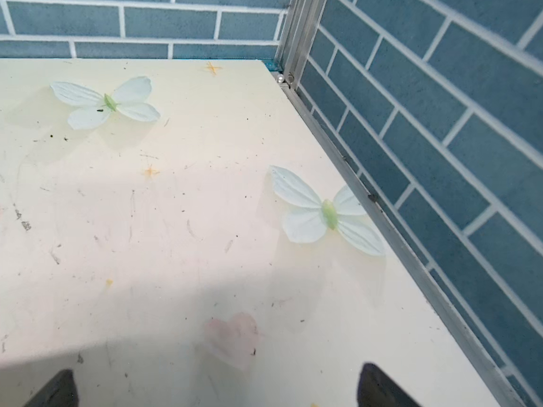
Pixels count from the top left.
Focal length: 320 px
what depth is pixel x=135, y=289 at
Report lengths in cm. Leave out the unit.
19.8
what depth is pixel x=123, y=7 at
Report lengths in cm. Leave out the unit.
34.2
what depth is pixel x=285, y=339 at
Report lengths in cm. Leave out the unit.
21.0
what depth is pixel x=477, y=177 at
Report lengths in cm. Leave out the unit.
29.5
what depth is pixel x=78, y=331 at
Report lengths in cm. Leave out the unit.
17.1
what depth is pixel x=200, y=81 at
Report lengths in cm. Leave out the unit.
37.4
